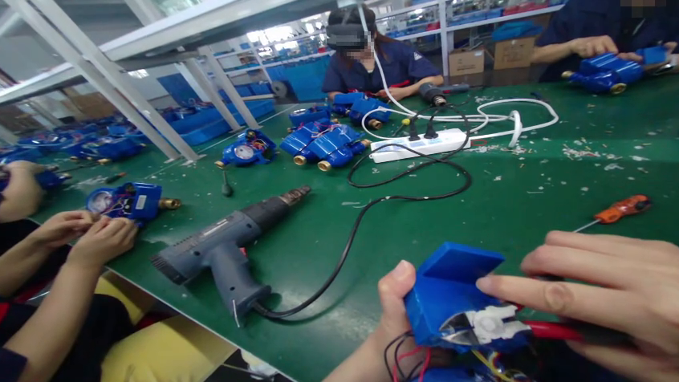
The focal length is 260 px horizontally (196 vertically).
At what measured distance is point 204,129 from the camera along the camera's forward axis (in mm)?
1221

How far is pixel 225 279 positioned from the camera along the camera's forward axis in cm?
37.8

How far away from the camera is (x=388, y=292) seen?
175 millimetres

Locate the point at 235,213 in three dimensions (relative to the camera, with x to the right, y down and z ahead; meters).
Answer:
(-0.178, 0.047, 0.463)

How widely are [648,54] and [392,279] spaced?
3.493 feet

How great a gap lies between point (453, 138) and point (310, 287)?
1.681 feet

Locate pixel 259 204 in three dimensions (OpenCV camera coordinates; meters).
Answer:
(-0.145, 0.030, 0.486)

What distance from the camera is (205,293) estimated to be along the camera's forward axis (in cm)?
41.9

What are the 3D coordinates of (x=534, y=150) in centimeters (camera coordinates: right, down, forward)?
(41.2, -11.4, 50.3)

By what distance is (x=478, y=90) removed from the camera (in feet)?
2.98

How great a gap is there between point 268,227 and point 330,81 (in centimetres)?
112.3

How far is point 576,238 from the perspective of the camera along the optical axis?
148mm

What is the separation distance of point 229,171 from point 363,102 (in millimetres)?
527

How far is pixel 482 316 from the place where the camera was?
14.4cm

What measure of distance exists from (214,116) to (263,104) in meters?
0.28

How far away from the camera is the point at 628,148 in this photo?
439 millimetres

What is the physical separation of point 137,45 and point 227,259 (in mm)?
718

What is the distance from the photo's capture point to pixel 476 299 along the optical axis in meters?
0.17
